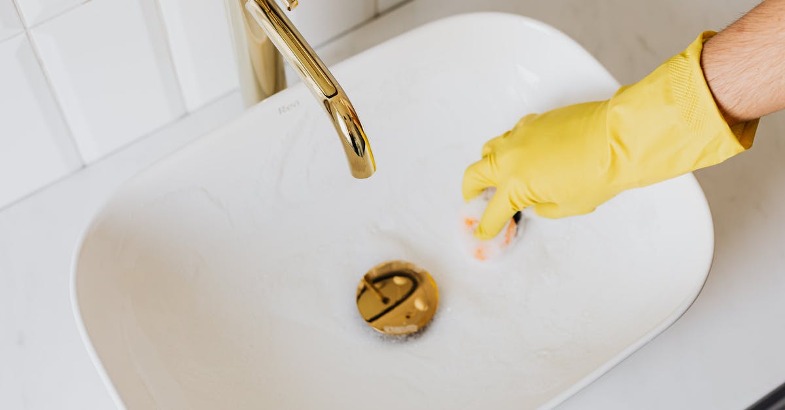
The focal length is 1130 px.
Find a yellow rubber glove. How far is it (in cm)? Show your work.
Pixel: (607, 147)
Edges: (466, 196), (755, 121)
Span in pixels = √((755 − 466)² + (196 − 121)²) = 299 px
True span ≈ 23.1 cm
Distance from the camera = focal length × true span / span in pixels = 1130 × 23.1 / 299 = 87.3 cm
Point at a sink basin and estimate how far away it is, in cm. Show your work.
Pixel: (313, 230)
Edges: (73, 287), (704, 197)
Span in pixels = √((704 − 73)² + (287 − 197)²) = 637 px
True span ≈ 51.2 cm
Distance from the camera = focal length × true span / span in pixels = 1130 × 51.2 / 637 = 90.8 cm
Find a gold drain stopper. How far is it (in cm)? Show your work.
Pixel: (397, 297)
Edges: (357, 296), (438, 299)
Span in pixels = √((438 − 357)² + (299 − 296)²) = 81 px
True span ≈ 6.6 cm
Distance from the camera = focal length × true span / span in pixels = 1130 × 6.6 / 81 = 92.1 cm
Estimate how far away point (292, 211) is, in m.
0.936
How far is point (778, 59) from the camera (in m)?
0.799
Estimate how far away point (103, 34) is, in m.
0.872
